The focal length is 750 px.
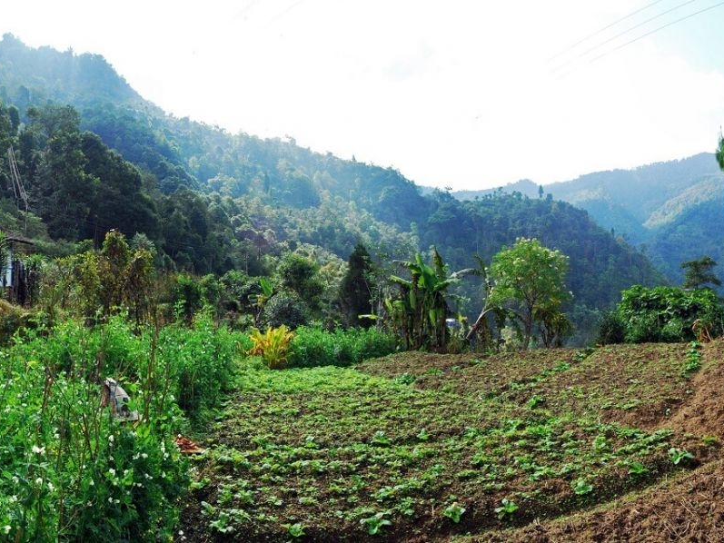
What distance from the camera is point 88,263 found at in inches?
584

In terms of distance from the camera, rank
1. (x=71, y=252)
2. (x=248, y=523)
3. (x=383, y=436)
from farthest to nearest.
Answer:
(x=71, y=252)
(x=383, y=436)
(x=248, y=523)

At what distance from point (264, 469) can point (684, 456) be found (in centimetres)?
347

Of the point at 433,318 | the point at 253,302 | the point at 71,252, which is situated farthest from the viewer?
the point at 71,252

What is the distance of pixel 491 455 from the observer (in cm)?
649

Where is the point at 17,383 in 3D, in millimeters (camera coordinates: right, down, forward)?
(-2453, 807, 5674)

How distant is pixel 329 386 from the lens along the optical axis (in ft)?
35.1

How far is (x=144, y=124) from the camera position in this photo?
71.7 metres

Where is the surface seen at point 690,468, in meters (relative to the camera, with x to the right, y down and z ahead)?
(2.66, 1.60, 5.84)

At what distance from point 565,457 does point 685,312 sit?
955 cm

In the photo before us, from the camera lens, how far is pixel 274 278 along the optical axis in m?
26.4

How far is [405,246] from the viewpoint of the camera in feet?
179

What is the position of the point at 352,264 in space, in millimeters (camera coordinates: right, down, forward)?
(-267, -202, 22862)

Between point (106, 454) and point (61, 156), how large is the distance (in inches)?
1476

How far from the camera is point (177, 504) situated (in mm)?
5385

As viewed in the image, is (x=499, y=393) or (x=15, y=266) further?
(x=15, y=266)

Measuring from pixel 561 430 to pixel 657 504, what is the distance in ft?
7.08

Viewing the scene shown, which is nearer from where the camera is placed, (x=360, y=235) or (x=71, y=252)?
(x=71, y=252)

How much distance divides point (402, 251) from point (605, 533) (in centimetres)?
4662

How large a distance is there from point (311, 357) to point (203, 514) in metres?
9.49

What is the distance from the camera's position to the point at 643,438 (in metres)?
6.61

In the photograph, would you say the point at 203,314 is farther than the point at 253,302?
No

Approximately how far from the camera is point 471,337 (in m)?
16.4
